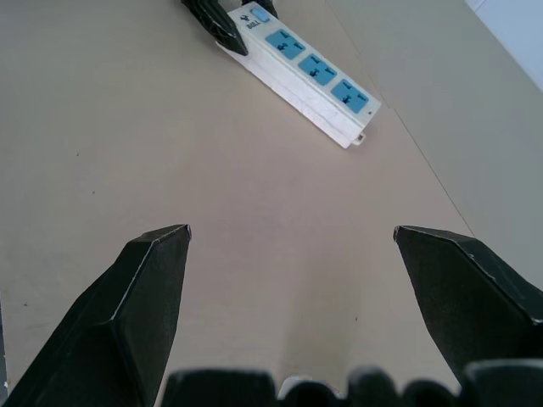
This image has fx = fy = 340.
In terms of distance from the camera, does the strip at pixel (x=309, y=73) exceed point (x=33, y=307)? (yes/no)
Yes

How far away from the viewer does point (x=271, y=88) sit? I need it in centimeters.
35.1 cm

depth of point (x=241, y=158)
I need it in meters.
0.294 m

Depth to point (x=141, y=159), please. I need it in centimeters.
25.6 cm

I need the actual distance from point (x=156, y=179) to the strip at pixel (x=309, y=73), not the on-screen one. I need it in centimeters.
17.9 cm

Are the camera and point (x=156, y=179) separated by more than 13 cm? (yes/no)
Yes

